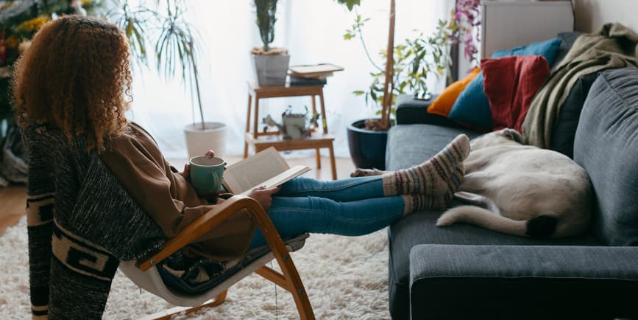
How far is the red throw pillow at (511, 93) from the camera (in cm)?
271.3
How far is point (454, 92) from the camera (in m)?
3.008
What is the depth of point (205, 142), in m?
3.656
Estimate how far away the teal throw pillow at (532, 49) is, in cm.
275.6
